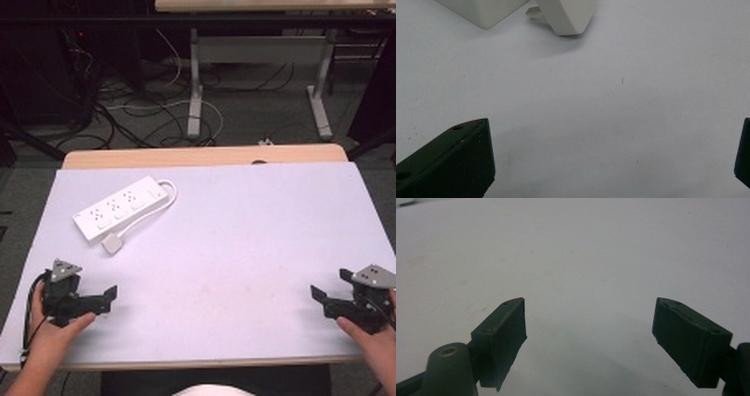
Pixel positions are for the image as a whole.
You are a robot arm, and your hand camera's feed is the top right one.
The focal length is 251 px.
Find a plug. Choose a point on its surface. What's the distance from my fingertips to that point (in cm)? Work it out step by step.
Where the fingertips would meet: pixel (619, 141), depth ≈ 11.4 cm
Plug: pixel (566, 7), depth ≈ 13.9 cm
Ahead = object depth − fingertip depth = 13.9 − 11.4 = 2.5 cm
Right of the fingertips ≈ -2.7 cm
Down from the fingertips ≈ -7.3 cm
Total distance = √(ahead² + right² + down²) = √(2.5² + (-2.7)² + (-7.3)²) = 8.2 cm
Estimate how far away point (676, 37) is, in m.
0.169
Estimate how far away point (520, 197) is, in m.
0.110
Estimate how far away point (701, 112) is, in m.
0.141
